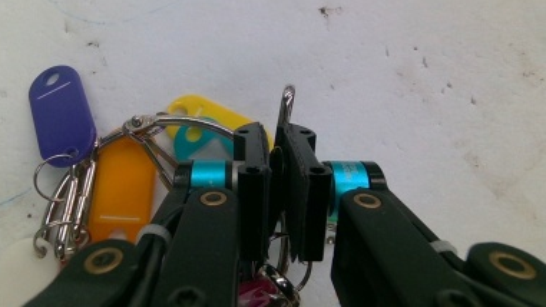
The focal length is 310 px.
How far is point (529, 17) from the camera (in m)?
0.179
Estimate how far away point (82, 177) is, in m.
0.116
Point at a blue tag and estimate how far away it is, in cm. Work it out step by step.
Pixel: (66, 131)
Edge pixels: (35, 122), (89, 109)
Size in pixels = √((89 - 35)² + (122 - 109)²) = 56 px
Real size ≈ 2.1 cm
Distance = focal length × real size / size in pixels = 310 × 2.1 / 56 = 11.6 cm
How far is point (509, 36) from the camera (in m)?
0.173
